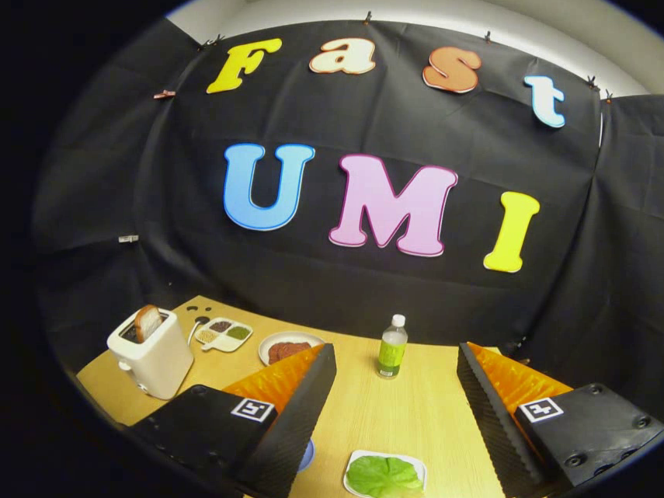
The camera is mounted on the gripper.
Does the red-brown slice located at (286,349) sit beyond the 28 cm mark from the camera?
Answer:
Yep
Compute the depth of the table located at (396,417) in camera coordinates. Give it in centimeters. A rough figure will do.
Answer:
43 cm
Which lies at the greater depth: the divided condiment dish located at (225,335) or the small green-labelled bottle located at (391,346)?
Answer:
The divided condiment dish
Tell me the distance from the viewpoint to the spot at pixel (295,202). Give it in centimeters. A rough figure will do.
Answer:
78 cm
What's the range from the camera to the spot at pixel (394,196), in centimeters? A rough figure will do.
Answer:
71 cm
